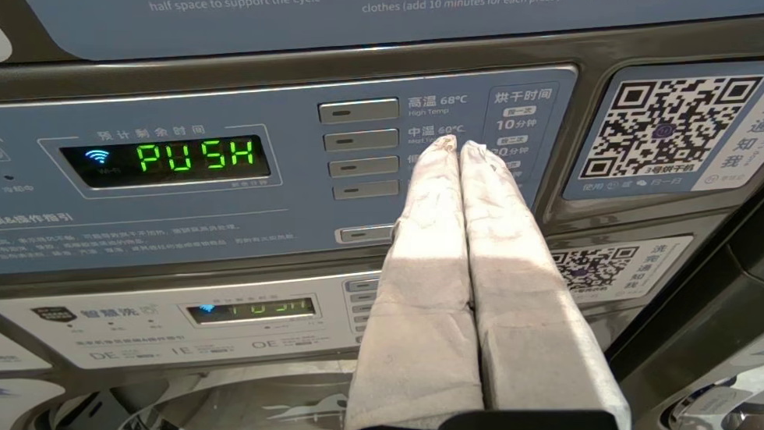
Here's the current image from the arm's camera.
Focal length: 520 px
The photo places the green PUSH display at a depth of 19 cm.
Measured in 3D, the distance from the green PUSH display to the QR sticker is 19 cm.
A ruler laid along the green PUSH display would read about 7 cm.
